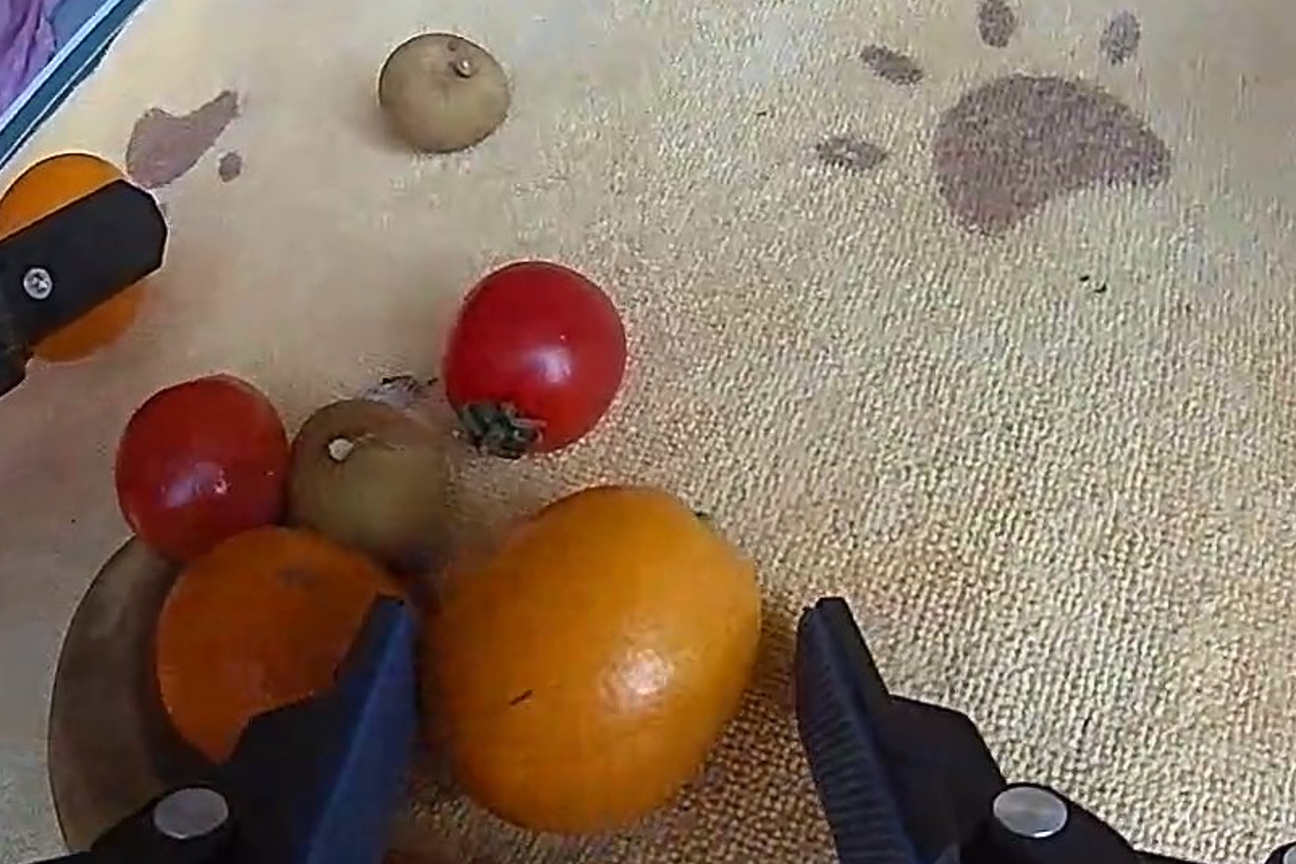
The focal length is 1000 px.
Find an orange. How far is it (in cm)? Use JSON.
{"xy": [590, 662], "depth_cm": 10.5}
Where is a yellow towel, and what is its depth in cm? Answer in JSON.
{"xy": [1075, 79], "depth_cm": 16.7}
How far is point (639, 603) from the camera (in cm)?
10.8
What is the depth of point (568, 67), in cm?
21.7
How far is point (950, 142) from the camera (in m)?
0.169
